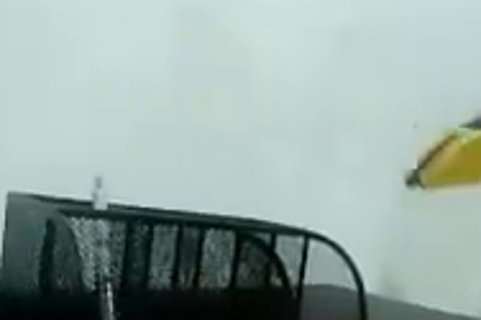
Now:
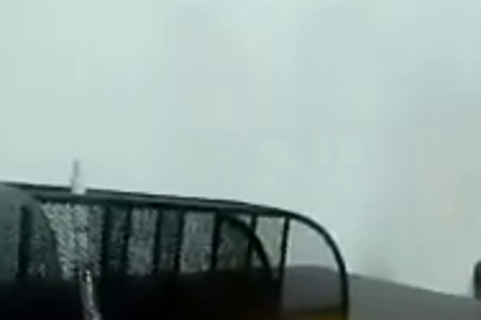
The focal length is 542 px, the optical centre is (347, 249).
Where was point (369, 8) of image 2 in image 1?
[389, 30]
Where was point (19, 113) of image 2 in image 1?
[40, 126]
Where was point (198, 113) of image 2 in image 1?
[218, 131]
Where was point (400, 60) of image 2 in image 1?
[418, 81]
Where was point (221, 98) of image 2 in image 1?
[241, 116]
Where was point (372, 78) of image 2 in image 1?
[390, 99]
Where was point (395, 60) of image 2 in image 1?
[413, 81]
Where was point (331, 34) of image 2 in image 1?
[350, 55]
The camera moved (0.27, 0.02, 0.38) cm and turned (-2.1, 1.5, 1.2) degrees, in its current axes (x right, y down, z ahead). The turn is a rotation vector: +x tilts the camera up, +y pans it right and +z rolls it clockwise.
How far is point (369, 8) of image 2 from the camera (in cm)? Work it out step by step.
Same point in image 1: (389, 30)
Lens distortion: too large to triangulate
Estimated depth ≈ 83.7 cm
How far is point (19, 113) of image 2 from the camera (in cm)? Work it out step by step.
Same point in image 1: (40, 126)
Lens distortion: too large to triangulate
Estimated depth ≈ 43.2 cm
